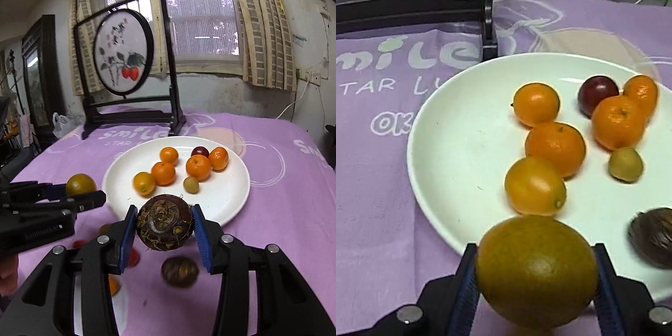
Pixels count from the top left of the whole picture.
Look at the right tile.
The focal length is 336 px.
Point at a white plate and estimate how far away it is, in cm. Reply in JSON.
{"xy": [453, 158], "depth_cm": 24.7}
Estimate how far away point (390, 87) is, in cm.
30.3
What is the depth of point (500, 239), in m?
0.100
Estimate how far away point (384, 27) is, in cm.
36.4
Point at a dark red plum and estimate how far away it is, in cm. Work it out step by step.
Pixel: (596, 92)
Edge pixels: (579, 106), (612, 79)
Size in pixels = sqrt((612 - 579)^2 + (106 - 79)^2) = 43 px
Real size: about 3.9 cm
Distance = focal length * real size / size in pixels = 336 * 3.9 / 43 = 30.5 cm
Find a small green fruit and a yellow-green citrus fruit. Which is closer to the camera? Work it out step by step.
Small green fruit: at (625, 164), depth: about 24.3 cm
Yellow-green citrus fruit: at (536, 268), depth: about 9.3 cm
Compare the depths: 9.3 < 24.3
Closer: yellow-green citrus fruit
